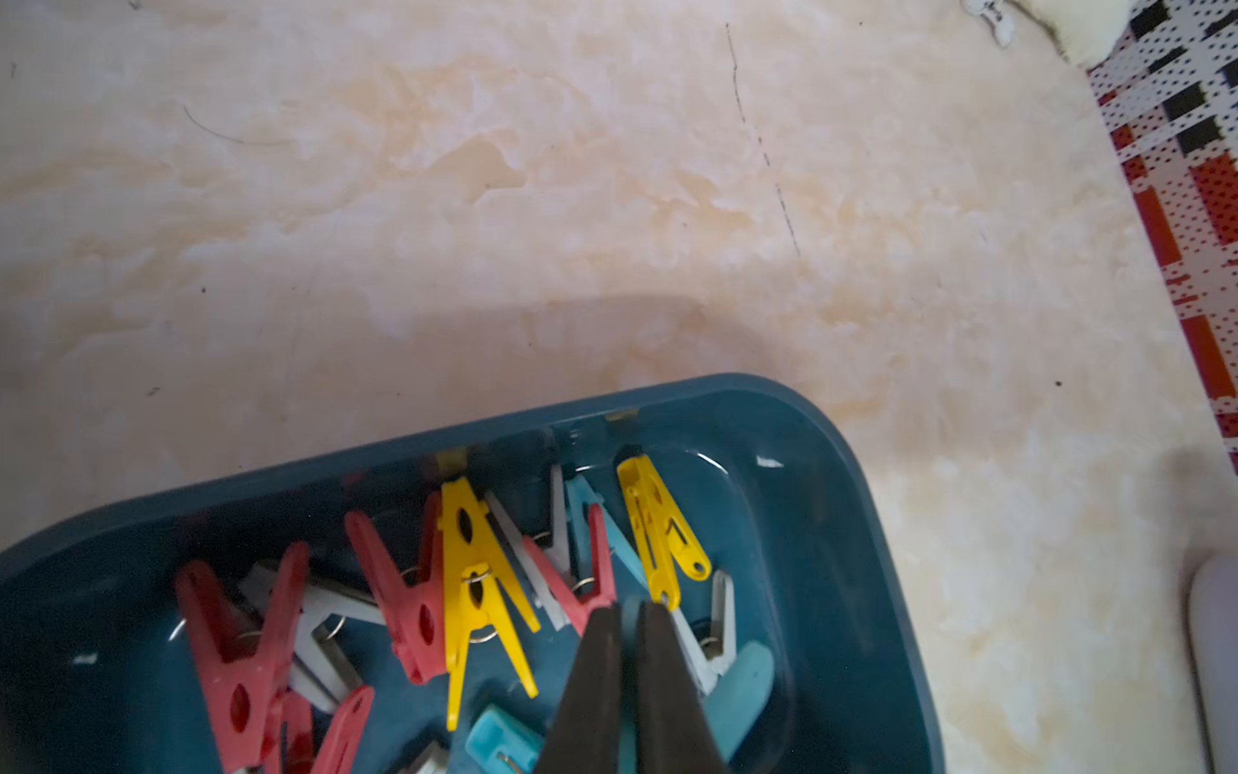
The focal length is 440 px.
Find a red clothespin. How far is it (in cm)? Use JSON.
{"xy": [242, 665], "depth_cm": 12.4}
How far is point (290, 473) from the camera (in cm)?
10.5
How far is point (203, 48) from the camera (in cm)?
18.1
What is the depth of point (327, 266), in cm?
17.8
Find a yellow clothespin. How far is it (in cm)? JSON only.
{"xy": [664, 536], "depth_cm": 17.3}
